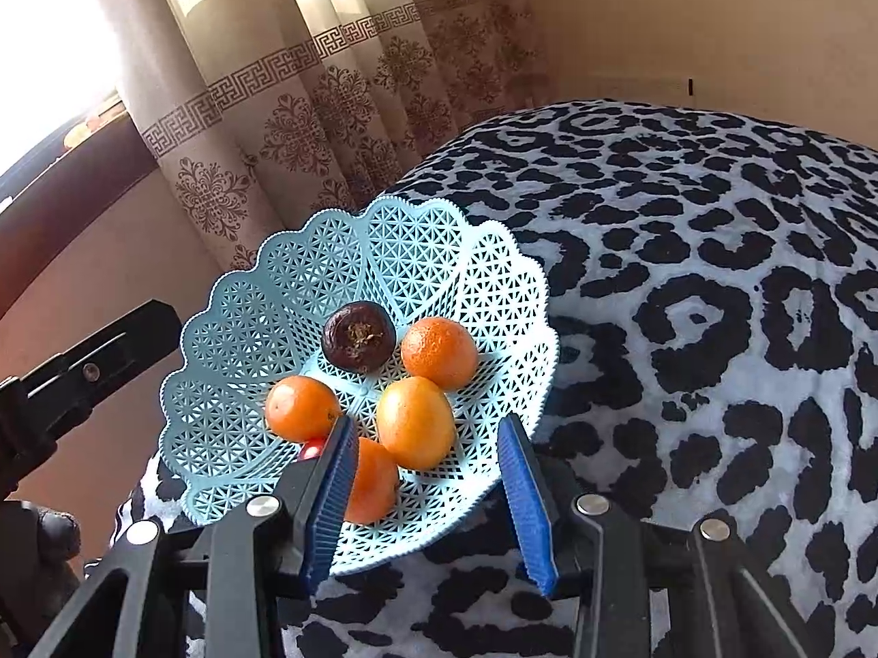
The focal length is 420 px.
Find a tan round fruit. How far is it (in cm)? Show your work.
Location: (414, 417)
Edges: (406, 378), (423, 470)
Size in the image = sqrt((423 - 406)^2 + (470 - 378)^2) = 94 px
Actual size ≈ 4.3 cm
Depth = focal length * actual size / size in the image = 420 * 4.3 / 94 = 19.2 cm
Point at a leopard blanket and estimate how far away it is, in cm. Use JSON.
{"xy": [763, 313], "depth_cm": 18.2}
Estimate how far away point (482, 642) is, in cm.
13.2
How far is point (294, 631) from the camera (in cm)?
14.7
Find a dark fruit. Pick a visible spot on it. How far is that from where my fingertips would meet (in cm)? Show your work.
Where the fingertips would meet: pixel (431, 434), depth ≈ 12.9 cm
Dark fruit: pixel (357, 334), depth ≈ 23.3 cm
Ahead = object depth - fingertip depth = 23.3 - 12.9 = 10.4 cm
Right of the fingertips ≈ -4.1 cm
Down from the fingertips ≈ -2.8 cm
Distance = sqrt(ahead^2 + right^2 + down^2) = sqrt(10.4^2 + (-4.1)^2 + (-2.8)^2) = 11.5 cm
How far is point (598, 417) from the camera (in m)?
0.186
